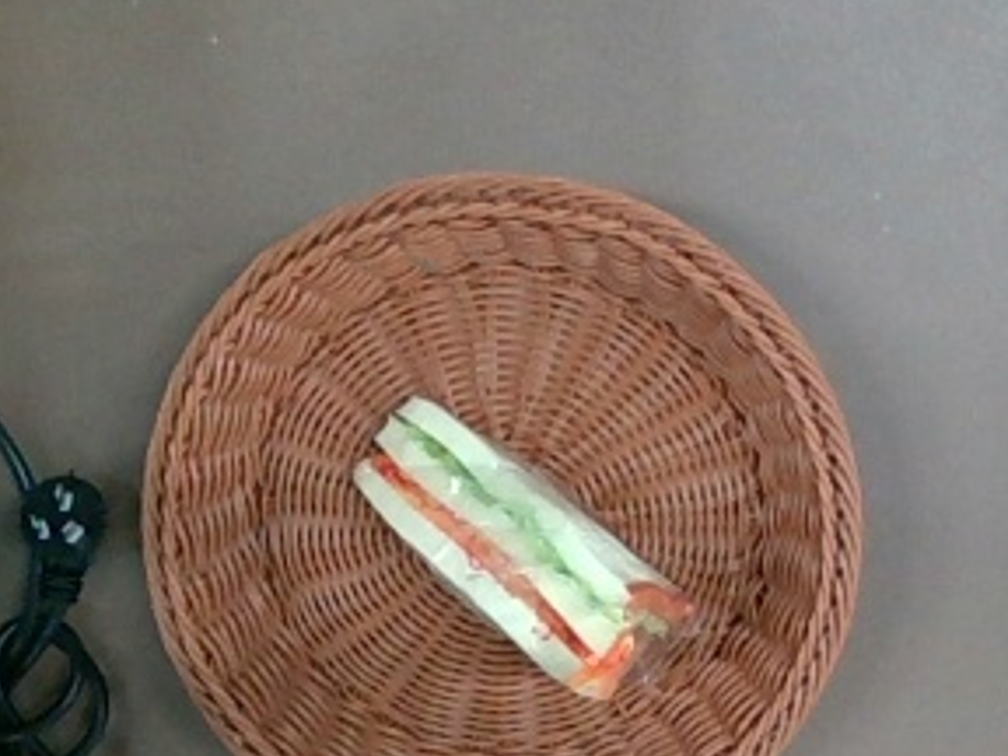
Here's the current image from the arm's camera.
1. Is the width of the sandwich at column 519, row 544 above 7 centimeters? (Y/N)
N
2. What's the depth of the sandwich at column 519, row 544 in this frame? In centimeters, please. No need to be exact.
The depth is 51 centimeters.
